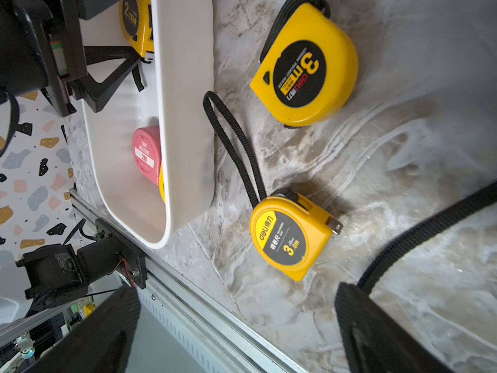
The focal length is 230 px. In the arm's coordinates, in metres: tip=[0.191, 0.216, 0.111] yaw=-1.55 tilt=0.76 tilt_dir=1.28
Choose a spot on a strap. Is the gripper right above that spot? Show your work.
Strap: pixel (447, 219)
Spot straight below the gripper: (319, 225)
Offset right in the picture ≈ 0.059 m
Offset up in the picture ≈ 0.016 m
Picture right, in the arm's axes = (cos(yaw), sin(yaw)) = (cos(-1.55), sin(-1.55)) = (0.021, -1.000)
Picture up, in the arm's axes = (-sin(yaw), cos(yaw)) = (1.000, 0.021)
Move = offset right × picture right + offset up × picture up = 0.059 × (0.021, -1.000) + 0.016 × (1.000, 0.021) = (0.017, -0.059) m
Goal = tip + move = (0.191, 0.216) + (0.017, -0.059) = (0.208, 0.157) m
Length of the move = √(0.017² + (-0.059)²) = 0.061 m
Lined up (within 0.02 m)? 0.061 ≥ 0.02, so no
